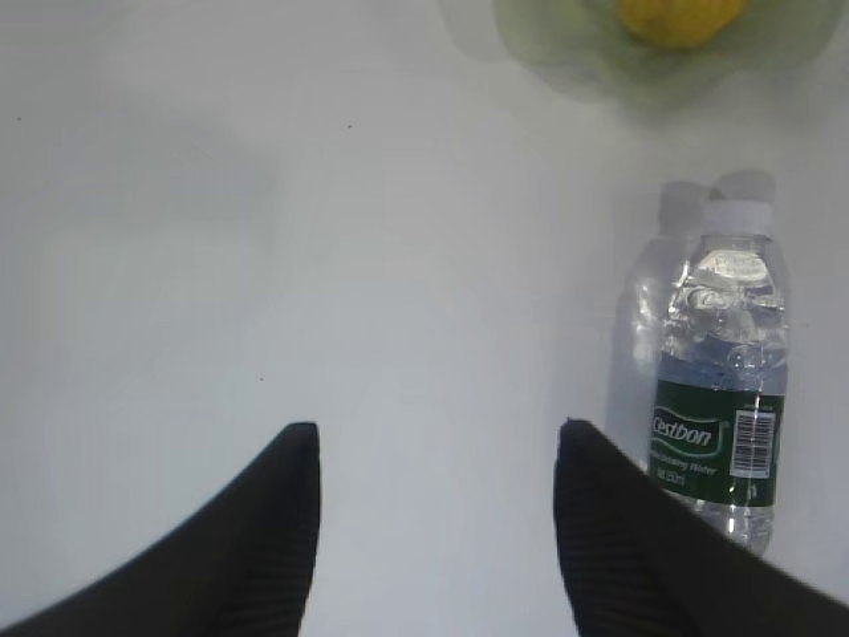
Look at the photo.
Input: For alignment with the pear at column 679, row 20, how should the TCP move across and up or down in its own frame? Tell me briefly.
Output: That's 12.2 cm right and 8.4 cm up.
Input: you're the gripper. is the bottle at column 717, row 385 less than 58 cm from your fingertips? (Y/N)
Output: Y.
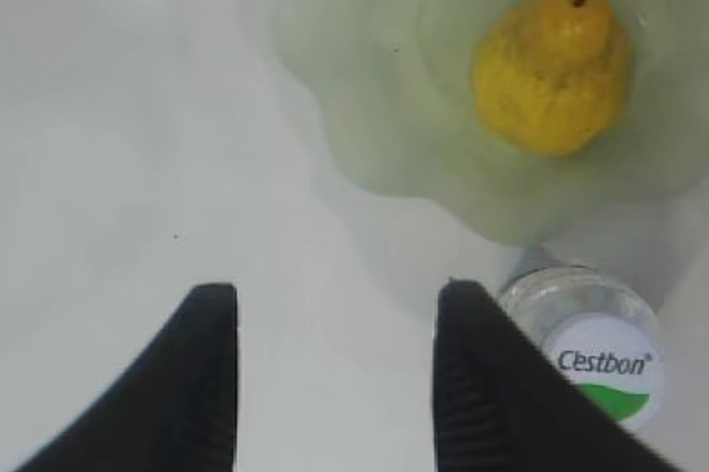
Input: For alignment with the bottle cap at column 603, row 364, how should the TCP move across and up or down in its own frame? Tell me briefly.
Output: That's 7.3 cm right and 7.5 cm down.
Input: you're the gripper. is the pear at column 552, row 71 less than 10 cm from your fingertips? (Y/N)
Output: N.
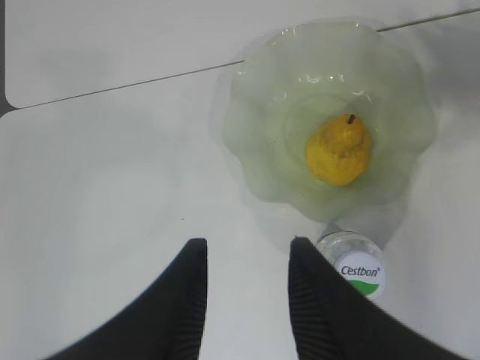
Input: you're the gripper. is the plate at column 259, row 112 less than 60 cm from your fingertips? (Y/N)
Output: Y.
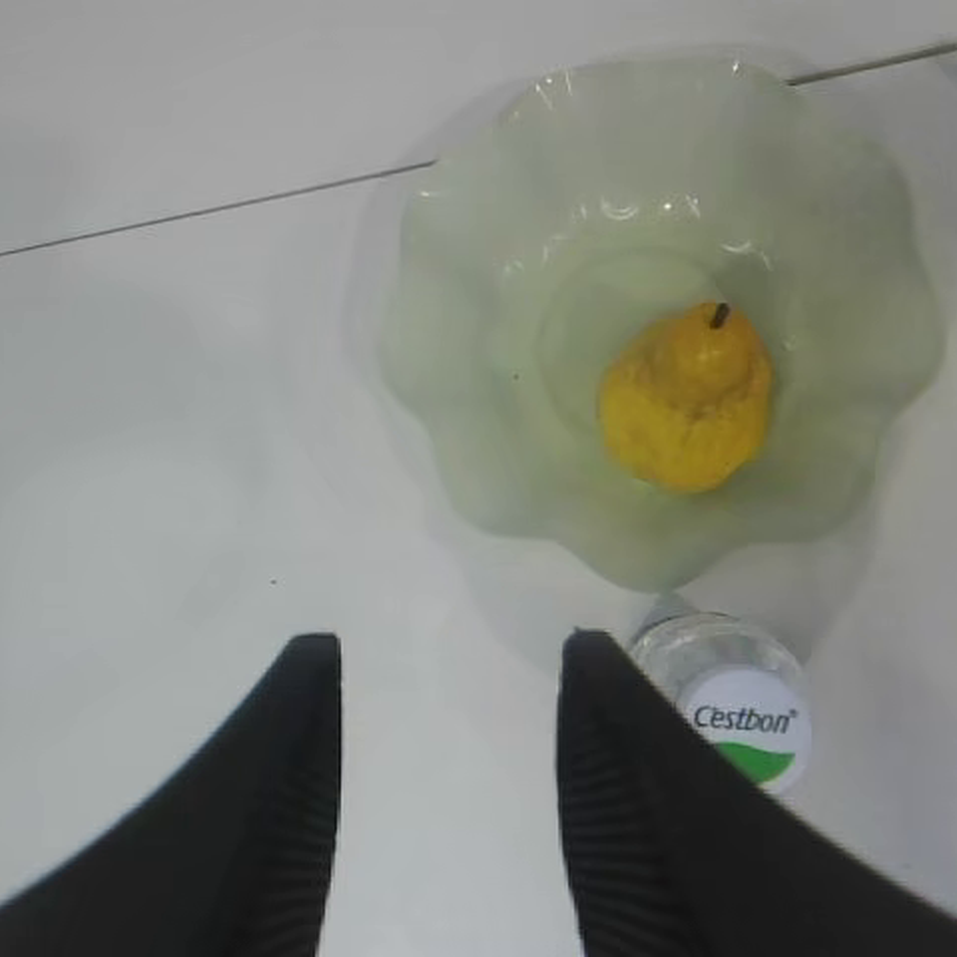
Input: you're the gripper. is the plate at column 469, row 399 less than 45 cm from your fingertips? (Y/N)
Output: Y.
